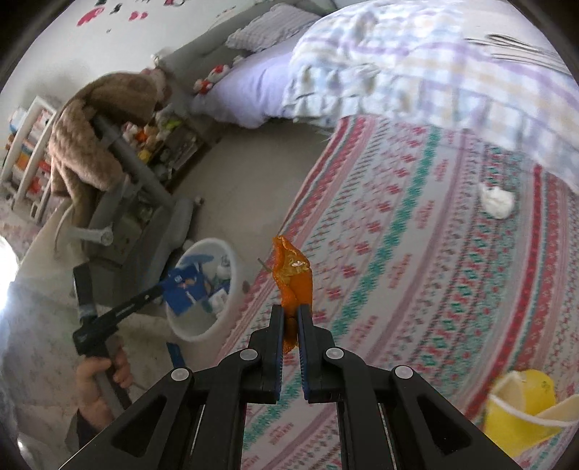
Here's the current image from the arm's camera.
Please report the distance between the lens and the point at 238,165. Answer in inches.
~43.7 in
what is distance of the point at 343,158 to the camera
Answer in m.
~0.294 m
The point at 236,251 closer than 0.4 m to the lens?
No
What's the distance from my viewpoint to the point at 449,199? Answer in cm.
~19.4 cm
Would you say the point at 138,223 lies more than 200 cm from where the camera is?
No
